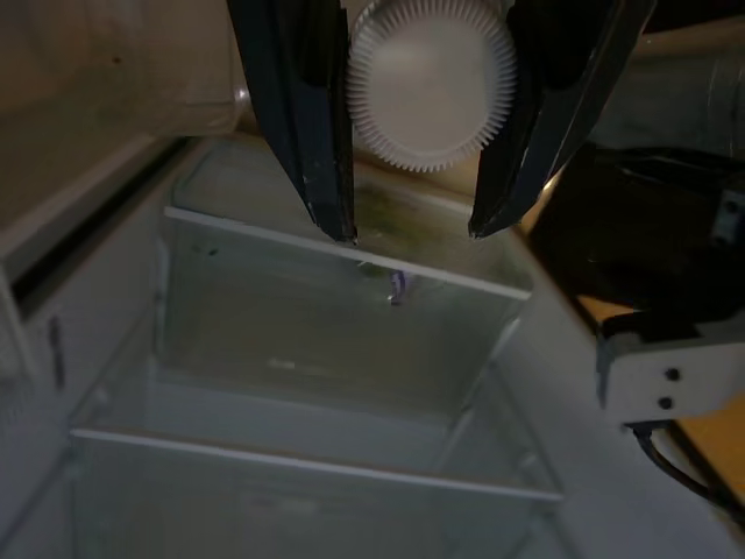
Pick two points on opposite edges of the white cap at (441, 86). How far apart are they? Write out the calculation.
Real span ≈ 2.8 cm
Endpoints: (348, 86), (513, 86)
Apparent span = 513 - 348 = 165 px
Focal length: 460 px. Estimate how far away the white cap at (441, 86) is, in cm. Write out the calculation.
Distance = focal length * real span / apparent span = 460 * 2.8 / 165 = 7.8 cm
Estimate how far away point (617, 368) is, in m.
0.201
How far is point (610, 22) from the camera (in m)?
0.062
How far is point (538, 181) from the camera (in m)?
0.083
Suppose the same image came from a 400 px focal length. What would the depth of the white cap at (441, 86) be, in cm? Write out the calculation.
Distance = focal length * real span / apparent span = 400 * 2.8 / 165 = 6.8 cm
